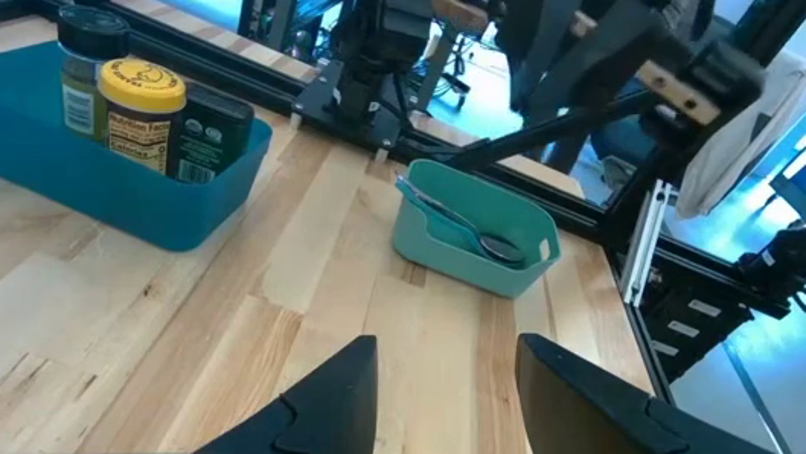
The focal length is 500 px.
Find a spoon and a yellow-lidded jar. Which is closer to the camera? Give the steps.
Spoon: at (489, 244), depth ≈ 50.8 cm
Yellow-lidded jar: at (140, 89), depth ≈ 30.0 cm
Comparison: 30.0 < 50.8
Closer: yellow-lidded jar
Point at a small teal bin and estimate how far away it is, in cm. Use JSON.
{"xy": [5, 84], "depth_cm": 35.0}
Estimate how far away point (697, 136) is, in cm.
27.5
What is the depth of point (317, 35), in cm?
259.5
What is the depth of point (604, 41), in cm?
23.5
